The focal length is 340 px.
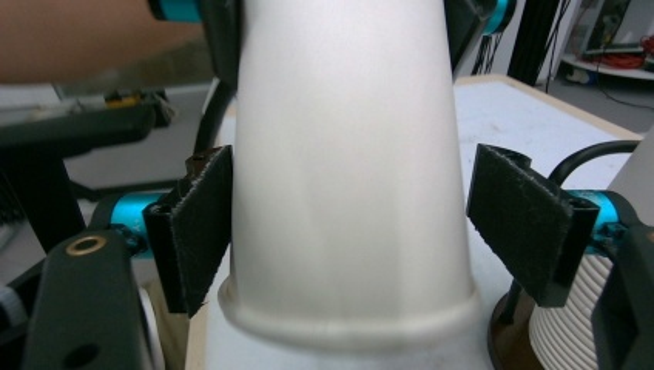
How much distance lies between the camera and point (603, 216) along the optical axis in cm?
7.8

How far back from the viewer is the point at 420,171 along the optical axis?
75 millimetres

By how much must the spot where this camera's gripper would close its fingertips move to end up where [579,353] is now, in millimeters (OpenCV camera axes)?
(118, 79, 55)

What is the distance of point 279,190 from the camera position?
77 millimetres

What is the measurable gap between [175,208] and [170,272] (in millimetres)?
14

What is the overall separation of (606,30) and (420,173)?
3592 millimetres

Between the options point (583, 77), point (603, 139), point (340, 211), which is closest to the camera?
point (340, 211)

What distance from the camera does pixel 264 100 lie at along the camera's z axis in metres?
0.08

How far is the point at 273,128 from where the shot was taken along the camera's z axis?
0.08 metres

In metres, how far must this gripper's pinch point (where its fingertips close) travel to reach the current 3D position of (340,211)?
0.04

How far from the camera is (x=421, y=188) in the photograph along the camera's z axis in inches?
2.97

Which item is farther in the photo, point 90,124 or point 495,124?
point 495,124

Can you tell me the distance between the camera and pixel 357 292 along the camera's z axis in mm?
88

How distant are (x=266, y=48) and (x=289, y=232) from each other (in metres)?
0.04

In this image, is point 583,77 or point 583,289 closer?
point 583,289

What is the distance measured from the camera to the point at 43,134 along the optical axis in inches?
14.20

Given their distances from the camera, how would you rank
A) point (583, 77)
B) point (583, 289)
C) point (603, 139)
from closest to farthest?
point (583, 289), point (603, 139), point (583, 77)

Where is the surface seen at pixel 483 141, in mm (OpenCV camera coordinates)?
(205, -57, 438)

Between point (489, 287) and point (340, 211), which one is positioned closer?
point (340, 211)

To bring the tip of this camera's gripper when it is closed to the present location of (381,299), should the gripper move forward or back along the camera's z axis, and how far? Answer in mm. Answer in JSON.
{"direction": "back", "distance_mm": 24}

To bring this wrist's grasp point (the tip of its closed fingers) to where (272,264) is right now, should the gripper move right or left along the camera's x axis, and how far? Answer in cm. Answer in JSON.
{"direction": "left", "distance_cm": 2.2}

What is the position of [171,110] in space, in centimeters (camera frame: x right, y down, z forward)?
(-101.9, -48.8, 219.7)

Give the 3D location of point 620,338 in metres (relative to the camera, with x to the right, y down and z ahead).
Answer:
(0.056, 0.030, 0.064)

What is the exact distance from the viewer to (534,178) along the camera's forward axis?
83 mm

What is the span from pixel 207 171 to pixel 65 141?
0.38m

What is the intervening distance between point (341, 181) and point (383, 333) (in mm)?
44
